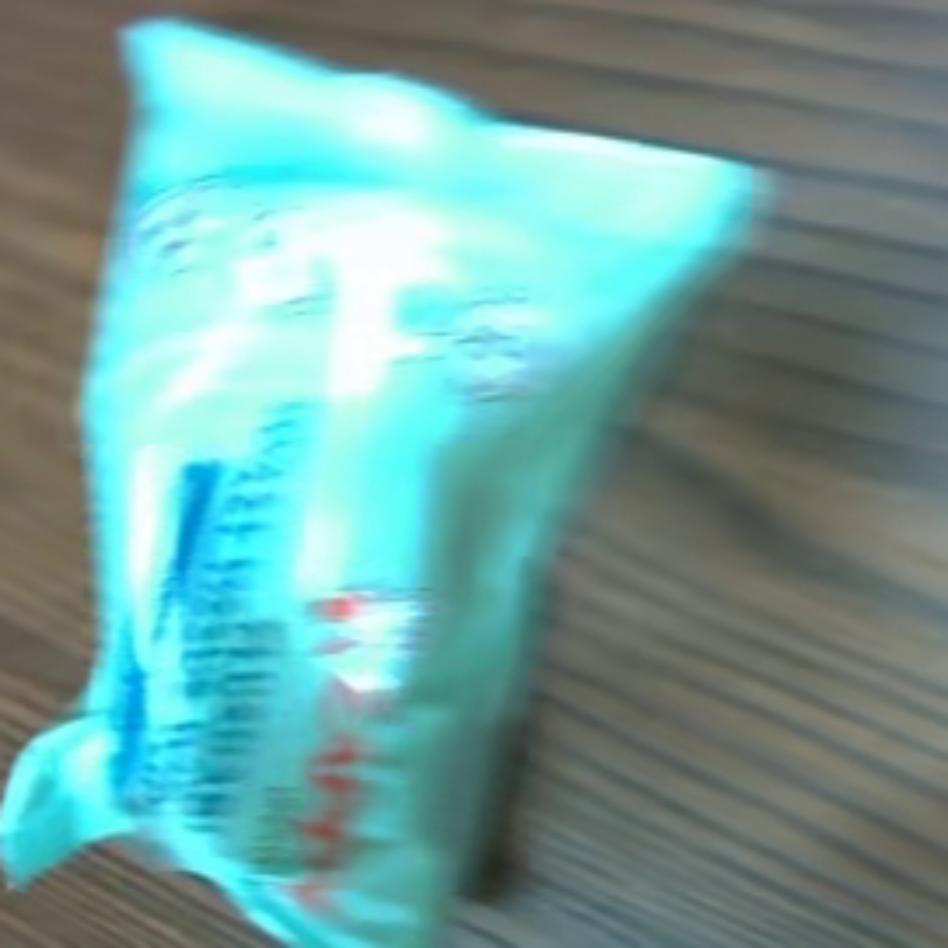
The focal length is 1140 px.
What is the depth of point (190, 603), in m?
0.144
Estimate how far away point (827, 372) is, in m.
0.159
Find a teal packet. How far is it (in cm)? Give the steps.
Pixel: (407, 271)
Opposite edges: (235, 905), (444, 96)
Apparent span = √((444 - 235)² + (905 - 96)²) = 836 px
Real span ≈ 11.0 cm
Depth = focal length · real span / apparent span = 1140 · 11.0 / 836 = 15.0 cm
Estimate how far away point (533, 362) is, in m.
0.144
